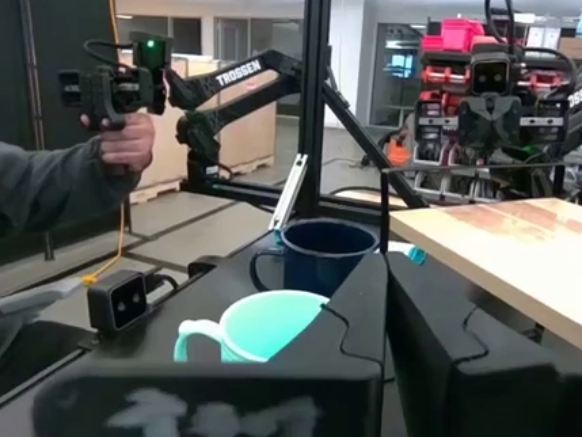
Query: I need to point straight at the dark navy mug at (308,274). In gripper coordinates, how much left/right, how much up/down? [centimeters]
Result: 4.0 centimeters left, 15.5 centimeters down
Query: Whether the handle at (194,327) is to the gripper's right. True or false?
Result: false
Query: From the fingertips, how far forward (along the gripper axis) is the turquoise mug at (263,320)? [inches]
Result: around 6.5 inches
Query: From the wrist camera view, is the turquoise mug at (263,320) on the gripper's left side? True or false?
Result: true
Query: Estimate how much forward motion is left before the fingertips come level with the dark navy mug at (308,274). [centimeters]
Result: around 25.8 centimeters
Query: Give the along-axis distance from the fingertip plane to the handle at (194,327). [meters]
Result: around 0.142 meters
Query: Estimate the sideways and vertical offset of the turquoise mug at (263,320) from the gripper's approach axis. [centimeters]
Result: 6.5 centimeters left, 13.7 centimeters down
